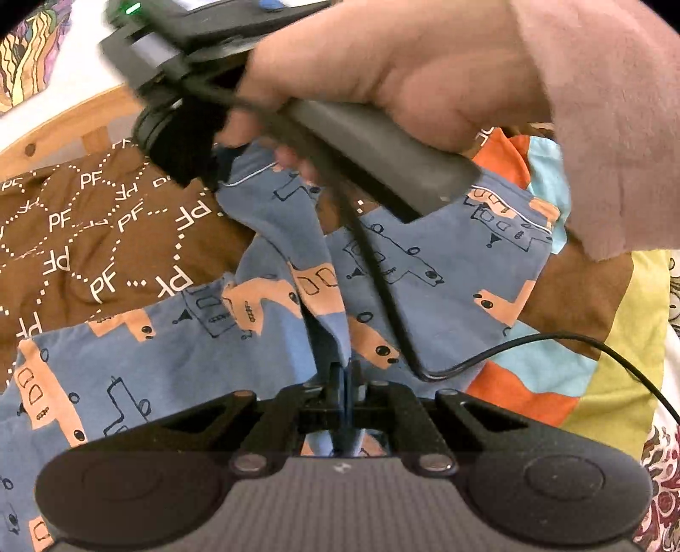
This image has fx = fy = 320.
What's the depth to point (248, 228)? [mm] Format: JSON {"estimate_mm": 245}
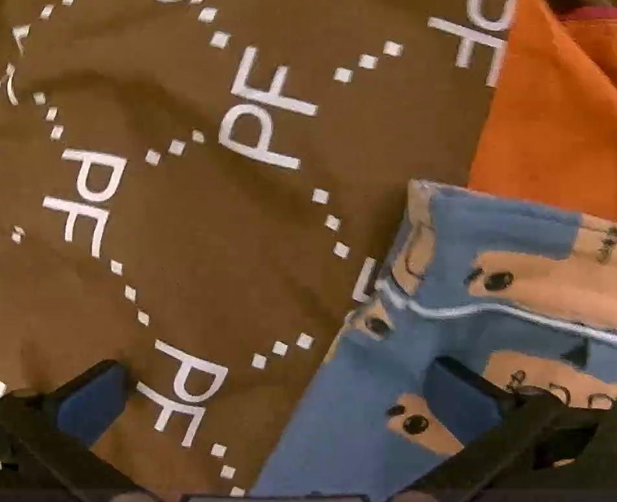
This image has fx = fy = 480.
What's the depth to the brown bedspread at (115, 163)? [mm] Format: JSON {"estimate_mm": 145}
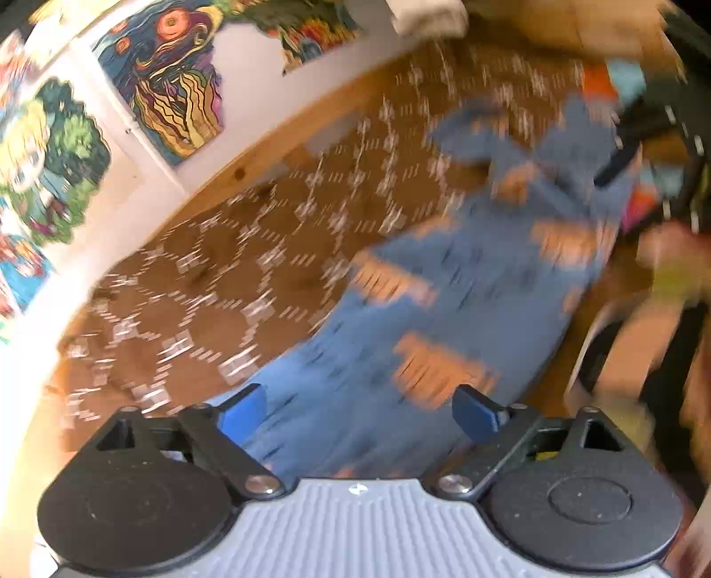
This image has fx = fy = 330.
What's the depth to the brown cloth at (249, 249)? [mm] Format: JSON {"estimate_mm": 422}
